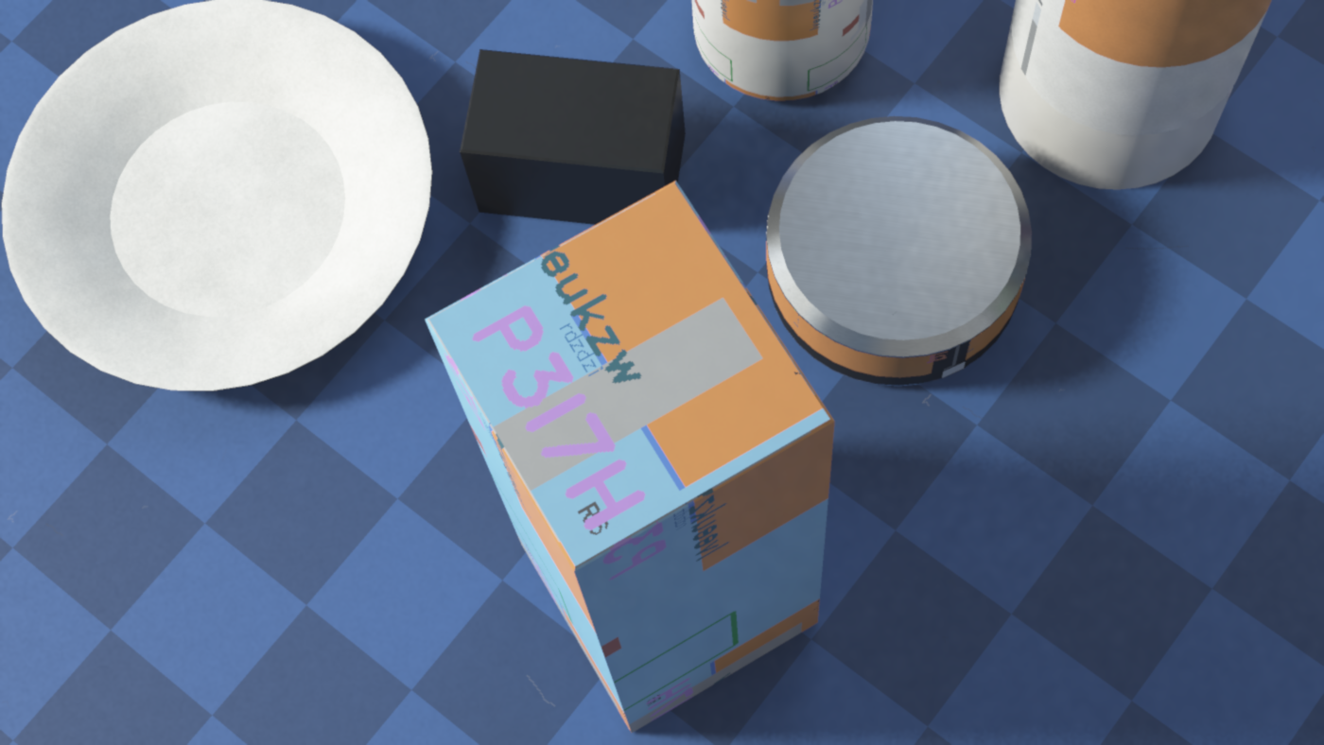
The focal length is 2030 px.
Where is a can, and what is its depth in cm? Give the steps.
Pixel: (897, 250)
Edge pixels: (888, 385), (907, 117)
Span in the image = √((907 − 888)² + (385 − 117)²) = 269 px
Real span ≈ 8.8 cm
Depth = focal length × real span ÷ span in the image = 2030 × 8.8 ÷ 269 = 66.4 cm
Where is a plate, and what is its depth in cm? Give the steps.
Pixel: (217, 195)
Edge pixels: (20, 292), (411, 97)
Span in the image = √((411 − 20)² + (292 − 97)²) = 437 px
Real span ≈ 14.6 cm
Depth = focal length × real span ÷ span in the image = 2030 × 14.6 ÷ 437 = 67.8 cm
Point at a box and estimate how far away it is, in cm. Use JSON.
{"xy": [649, 449], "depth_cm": 45.8}
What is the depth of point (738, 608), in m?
0.565
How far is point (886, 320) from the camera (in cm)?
63.8
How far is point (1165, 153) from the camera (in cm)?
66.7
